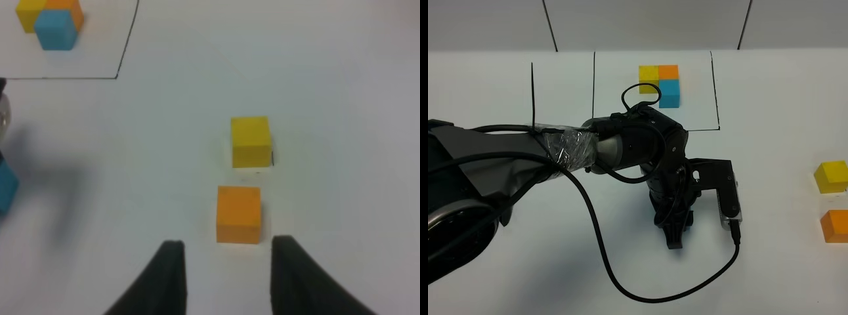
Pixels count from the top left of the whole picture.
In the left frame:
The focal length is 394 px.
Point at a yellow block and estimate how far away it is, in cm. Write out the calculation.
Location: (250, 142)
Edges: (250, 117), (252, 167)
Size in the image = √((252 - 250)² + (167 - 117)²) = 50 px
True size ≈ 5.5 cm
Distance from the camera = focal length · true size / size in the image = 394 · 5.5 / 50 = 43.3 cm
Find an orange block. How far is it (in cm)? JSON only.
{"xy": [239, 213], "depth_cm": 36.0}
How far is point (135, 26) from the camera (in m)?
0.60
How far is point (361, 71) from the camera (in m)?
0.53
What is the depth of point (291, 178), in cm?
42.5
